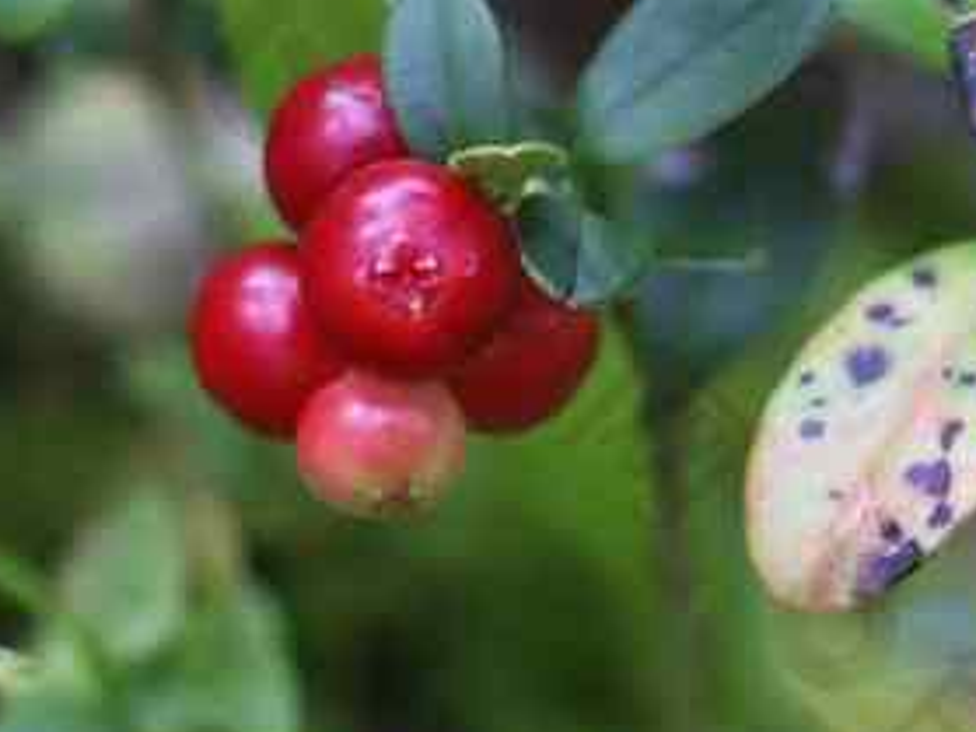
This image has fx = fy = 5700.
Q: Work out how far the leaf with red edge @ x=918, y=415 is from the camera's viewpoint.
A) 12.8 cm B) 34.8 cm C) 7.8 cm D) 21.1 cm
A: D
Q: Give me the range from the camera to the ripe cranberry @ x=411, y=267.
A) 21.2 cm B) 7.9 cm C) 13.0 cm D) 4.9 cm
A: A
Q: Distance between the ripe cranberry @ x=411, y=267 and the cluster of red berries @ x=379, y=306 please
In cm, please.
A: 0.2 cm
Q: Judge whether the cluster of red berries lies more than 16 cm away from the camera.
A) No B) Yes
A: B
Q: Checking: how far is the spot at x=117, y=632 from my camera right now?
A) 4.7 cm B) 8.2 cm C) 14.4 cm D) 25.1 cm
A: D
